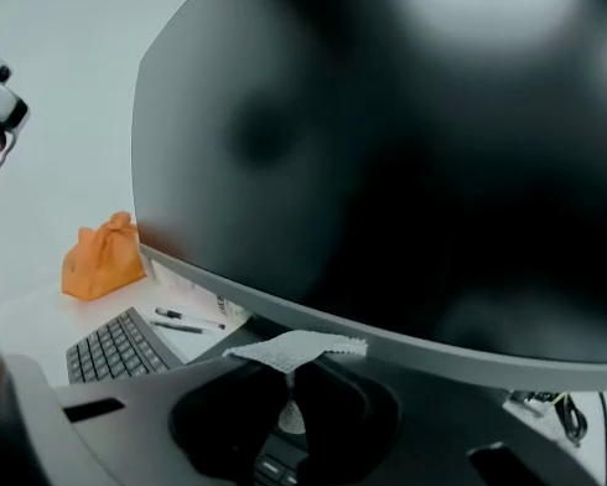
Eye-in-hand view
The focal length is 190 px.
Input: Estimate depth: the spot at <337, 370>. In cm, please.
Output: It's about 7.2 centimetres away.
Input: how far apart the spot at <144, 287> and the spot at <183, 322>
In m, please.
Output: I'd say 0.214 metres.
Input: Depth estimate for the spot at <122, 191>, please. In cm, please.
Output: 57.3 centimetres or so.
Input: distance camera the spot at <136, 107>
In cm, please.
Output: I'd say 17.1 centimetres.
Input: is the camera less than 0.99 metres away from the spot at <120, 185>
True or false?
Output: True
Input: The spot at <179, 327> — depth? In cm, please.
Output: Its depth is about 23.7 centimetres.
